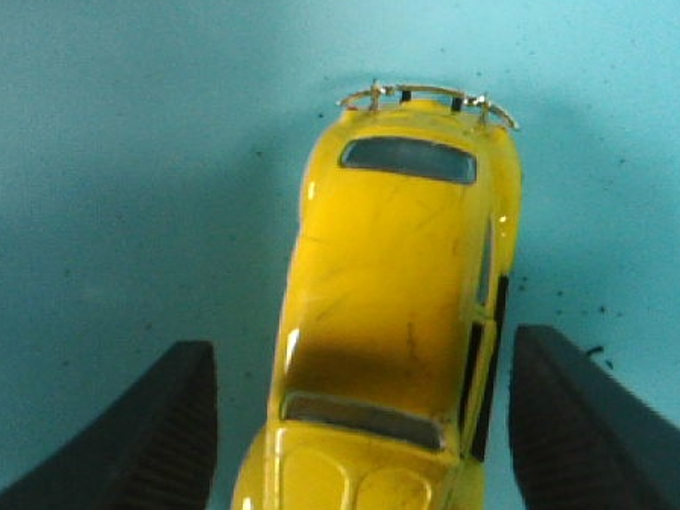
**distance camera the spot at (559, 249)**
17.0 cm

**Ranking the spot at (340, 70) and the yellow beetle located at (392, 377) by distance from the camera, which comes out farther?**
The spot at (340, 70)

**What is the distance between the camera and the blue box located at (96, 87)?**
19.7 cm

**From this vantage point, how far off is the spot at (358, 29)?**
18.7 cm

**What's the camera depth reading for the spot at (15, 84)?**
20.1 cm

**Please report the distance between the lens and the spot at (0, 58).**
20.3 cm

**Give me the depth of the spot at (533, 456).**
10.9 cm

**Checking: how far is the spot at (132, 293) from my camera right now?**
18.6 cm

